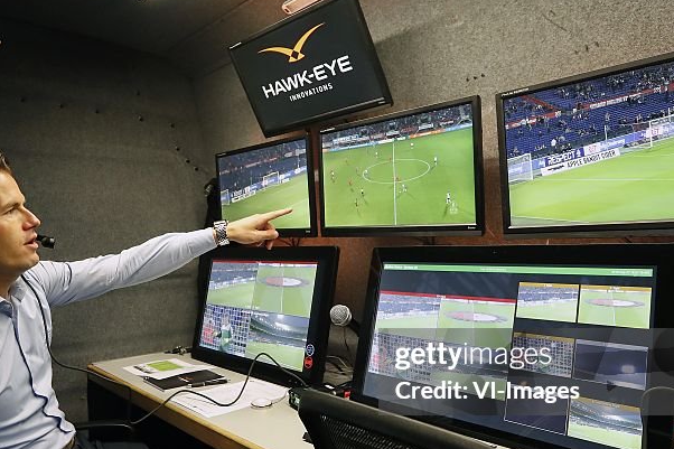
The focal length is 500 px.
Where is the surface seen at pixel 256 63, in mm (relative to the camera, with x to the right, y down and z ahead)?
(-333, -643, 1993)

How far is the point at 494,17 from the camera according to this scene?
5.48 ft

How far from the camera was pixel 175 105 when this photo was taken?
2723 millimetres

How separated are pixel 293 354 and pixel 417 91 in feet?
3.40

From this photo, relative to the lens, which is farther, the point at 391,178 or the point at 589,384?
the point at 391,178

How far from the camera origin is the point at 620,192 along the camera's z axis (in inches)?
48.3

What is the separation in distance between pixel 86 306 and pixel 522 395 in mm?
1958

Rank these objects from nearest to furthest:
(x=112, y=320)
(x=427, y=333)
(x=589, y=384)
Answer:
(x=589, y=384), (x=427, y=333), (x=112, y=320)

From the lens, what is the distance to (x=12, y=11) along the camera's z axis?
212 cm

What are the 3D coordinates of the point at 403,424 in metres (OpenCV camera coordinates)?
(0.08, 0.24, 0.60)

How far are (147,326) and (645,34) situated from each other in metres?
2.30

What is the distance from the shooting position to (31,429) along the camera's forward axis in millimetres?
1188

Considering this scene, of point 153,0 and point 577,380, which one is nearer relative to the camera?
point 577,380

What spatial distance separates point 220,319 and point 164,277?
0.75 metres

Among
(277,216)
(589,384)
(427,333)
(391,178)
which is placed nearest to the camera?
(589,384)

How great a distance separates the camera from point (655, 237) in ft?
4.46

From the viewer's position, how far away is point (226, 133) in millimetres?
2655

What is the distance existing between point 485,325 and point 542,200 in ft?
1.13

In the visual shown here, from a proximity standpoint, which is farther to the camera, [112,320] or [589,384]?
[112,320]

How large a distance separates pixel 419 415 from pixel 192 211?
1841 millimetres

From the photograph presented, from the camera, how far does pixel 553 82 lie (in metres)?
1.29

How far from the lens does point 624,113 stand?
1.22 m

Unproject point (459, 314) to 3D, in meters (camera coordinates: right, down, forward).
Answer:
(0.30, 0.23, 1.33)
